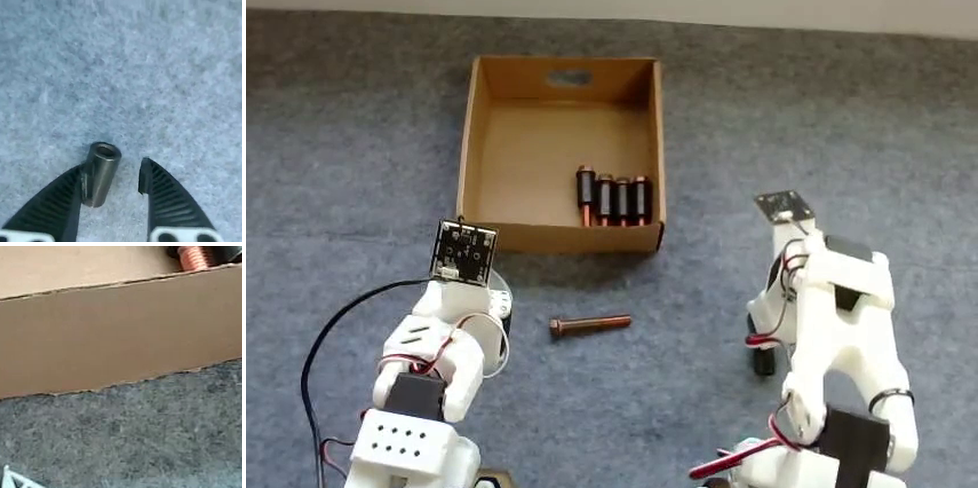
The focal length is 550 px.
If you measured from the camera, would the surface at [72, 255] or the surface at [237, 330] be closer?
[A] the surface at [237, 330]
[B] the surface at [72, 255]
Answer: A
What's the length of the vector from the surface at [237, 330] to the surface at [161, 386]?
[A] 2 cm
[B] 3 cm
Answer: B
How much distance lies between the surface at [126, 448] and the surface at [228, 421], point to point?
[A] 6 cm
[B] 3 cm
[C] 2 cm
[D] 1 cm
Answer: B
